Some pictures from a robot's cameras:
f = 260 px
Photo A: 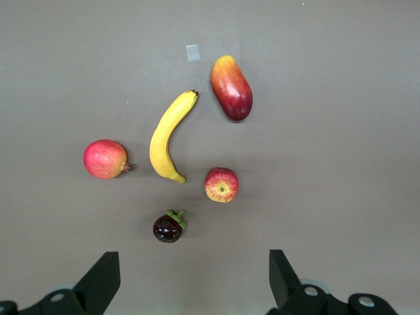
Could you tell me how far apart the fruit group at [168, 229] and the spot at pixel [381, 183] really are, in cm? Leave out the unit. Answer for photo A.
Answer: 47.4
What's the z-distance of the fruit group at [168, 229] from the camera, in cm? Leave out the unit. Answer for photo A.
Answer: 51.9
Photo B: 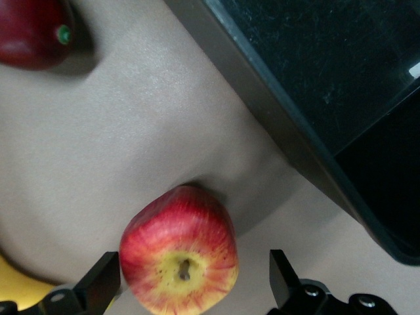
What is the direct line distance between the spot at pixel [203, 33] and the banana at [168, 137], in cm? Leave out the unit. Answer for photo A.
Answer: 21.1
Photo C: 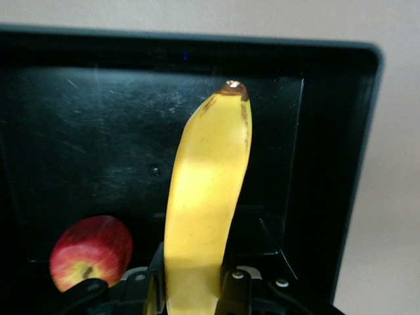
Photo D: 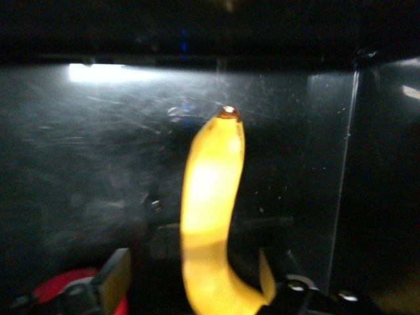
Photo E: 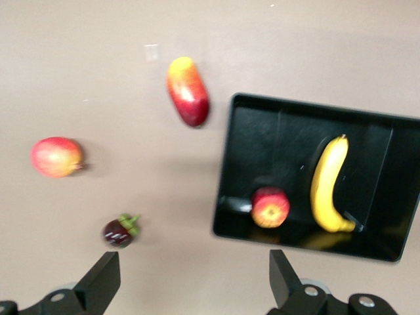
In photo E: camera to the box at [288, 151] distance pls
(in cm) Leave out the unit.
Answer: 49.7
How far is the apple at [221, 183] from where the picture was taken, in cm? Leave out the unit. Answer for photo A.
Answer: 48.8
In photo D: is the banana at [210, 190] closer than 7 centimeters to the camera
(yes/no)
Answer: no
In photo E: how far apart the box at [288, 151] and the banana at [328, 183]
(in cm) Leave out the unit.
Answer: 9.3
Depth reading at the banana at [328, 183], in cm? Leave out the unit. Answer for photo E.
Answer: 47.1
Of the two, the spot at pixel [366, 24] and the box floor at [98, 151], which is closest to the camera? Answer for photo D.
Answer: spot at pixel [366, 24]
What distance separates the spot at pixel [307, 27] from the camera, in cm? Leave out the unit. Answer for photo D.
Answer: 14.7
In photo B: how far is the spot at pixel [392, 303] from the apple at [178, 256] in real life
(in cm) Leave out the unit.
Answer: 20.6
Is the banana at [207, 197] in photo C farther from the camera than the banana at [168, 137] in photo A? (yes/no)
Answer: no
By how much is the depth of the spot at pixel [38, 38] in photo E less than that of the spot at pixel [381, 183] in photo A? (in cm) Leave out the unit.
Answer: 8.2
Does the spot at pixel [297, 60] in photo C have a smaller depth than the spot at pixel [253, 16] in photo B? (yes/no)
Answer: no
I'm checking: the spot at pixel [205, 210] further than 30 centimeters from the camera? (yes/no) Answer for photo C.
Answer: no
